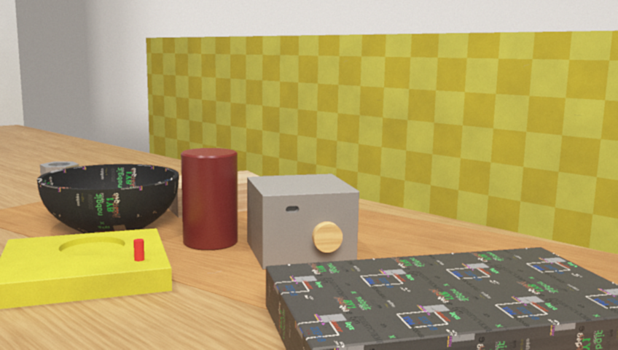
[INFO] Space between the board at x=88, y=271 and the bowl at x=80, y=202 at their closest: 21 mm
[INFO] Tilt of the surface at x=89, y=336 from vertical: 90 degrees
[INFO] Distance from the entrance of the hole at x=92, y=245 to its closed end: 4 mm
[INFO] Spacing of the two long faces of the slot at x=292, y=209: 5 mm
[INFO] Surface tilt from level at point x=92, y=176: 81 degrees
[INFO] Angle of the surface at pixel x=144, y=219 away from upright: 44 degrees
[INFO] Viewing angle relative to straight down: 79 degrees
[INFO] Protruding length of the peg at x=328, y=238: 7 mm
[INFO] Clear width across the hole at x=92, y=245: 45 mm
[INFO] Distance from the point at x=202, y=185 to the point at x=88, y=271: 115 mm
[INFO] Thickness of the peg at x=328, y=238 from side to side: 21 mm
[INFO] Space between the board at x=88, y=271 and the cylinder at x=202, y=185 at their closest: 20 mm
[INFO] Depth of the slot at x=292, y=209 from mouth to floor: 5 mm
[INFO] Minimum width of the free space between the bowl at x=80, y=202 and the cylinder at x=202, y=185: 22 mm
